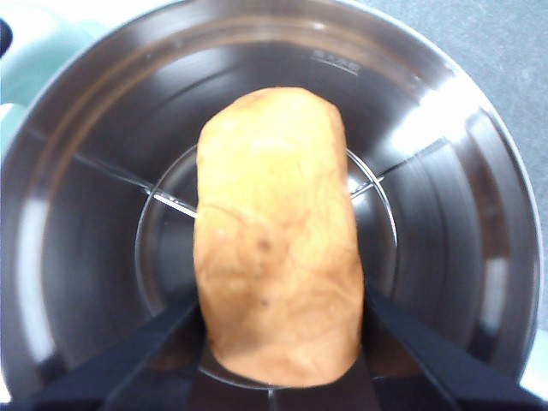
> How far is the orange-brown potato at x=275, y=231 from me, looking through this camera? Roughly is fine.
about 10 centimetres
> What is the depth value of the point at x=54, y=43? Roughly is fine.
about 13 centimetres
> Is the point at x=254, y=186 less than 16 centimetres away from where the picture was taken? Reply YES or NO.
YES
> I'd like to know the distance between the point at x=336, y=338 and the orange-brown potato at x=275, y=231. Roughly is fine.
about 3 centimetres
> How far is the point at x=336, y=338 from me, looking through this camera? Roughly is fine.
about 10 centimetres
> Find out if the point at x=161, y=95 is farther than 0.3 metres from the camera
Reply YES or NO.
NO
